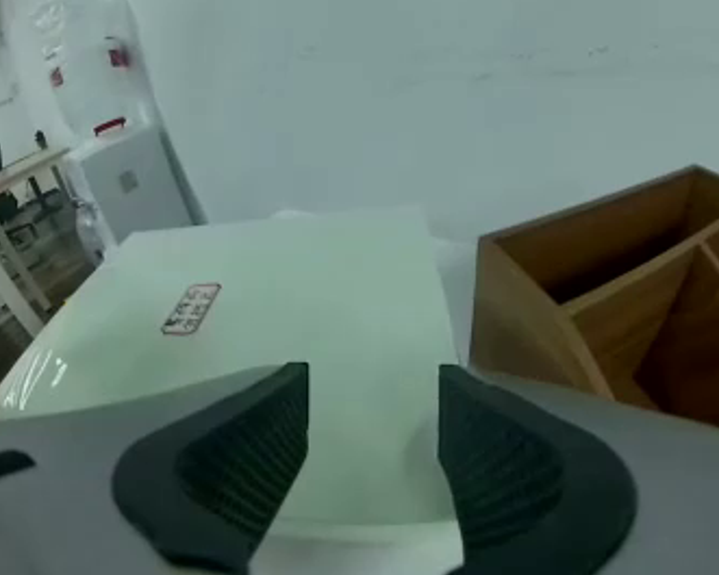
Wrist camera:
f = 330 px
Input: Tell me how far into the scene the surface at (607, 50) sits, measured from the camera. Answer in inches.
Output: About 10.3 inches from the camera.
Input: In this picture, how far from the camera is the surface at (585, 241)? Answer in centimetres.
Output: Close to 16.3 centimetres.
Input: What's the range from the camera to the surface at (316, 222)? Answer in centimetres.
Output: Maybe 25.6 centimetres.
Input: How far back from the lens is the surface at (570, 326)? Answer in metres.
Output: I'd say 0.106 metres.
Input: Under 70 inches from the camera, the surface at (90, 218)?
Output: yes
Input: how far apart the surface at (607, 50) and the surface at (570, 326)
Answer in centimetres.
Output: Close to 39.1 centimetres.
